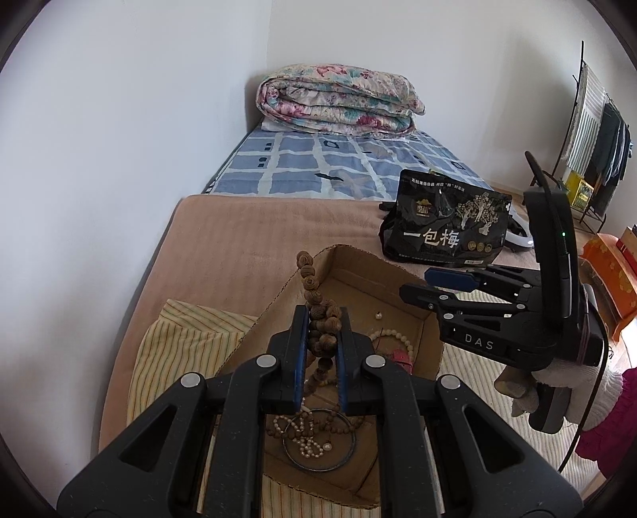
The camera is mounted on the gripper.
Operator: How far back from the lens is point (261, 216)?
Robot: 0.450 m
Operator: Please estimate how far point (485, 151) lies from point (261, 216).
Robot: 1.921 m
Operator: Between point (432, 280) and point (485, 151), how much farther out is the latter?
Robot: 1.276 m
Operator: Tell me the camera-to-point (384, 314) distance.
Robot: 0.310 m
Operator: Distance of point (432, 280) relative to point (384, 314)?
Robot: 0.103 m
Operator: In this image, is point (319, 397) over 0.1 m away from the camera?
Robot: yes
